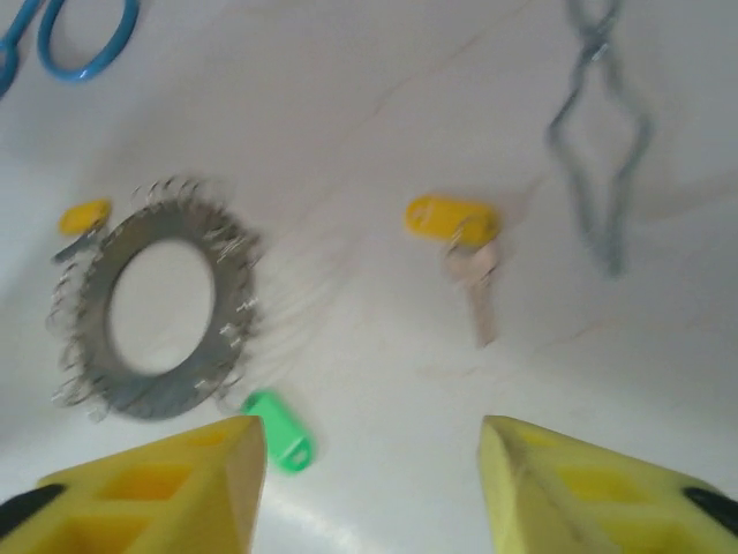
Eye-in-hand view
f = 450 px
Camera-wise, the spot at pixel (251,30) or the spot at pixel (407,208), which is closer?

The spot at pixel (407,208)

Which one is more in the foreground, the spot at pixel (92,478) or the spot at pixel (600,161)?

The spot at pixel (92,478)

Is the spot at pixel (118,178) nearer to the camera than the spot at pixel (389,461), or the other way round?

The spot at pixel (389,461)

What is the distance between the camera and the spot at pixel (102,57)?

Around 356 millimetres

